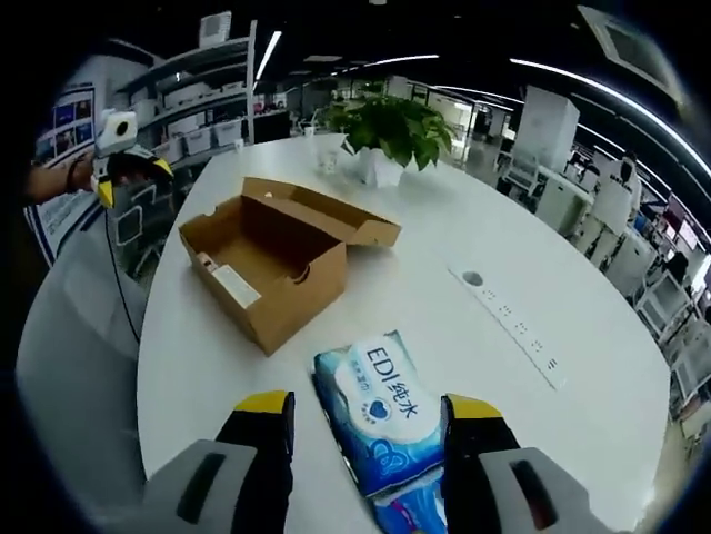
Q: At what distance from the camera does point 366,124 appear, in inches? Round it.
A: Looks like 20 inches.
Q: How far from the potted plant at 389,134 is the white label at 236,286, in inches? Round it.
A: Estimated: 21 inches.
Q: The potted plant at 389,134 nearer to the lens than the shoe box at 272,267?
A: no
Q: Where along the depth axis is point 219,130, counting from the camera, in inches? Round it.
A: 59 inches, roughly.
Q: In this image, which is closer: point 562,217 or point 418,117?
A: Going with point 418,117.
Q: Does the white table at 467,211 lie beyond 50 inches of the camera?
A: no
Q: Work out which of point 392,447 and the white label at 236,286 is closer to the camera.
A: Point 392,447, it seems.
Q: Note to self: check how much farther point 242,260 is from the camera than point 261,377. [inches] Round it.
A: Point 242,260 is 6 inches farther back.
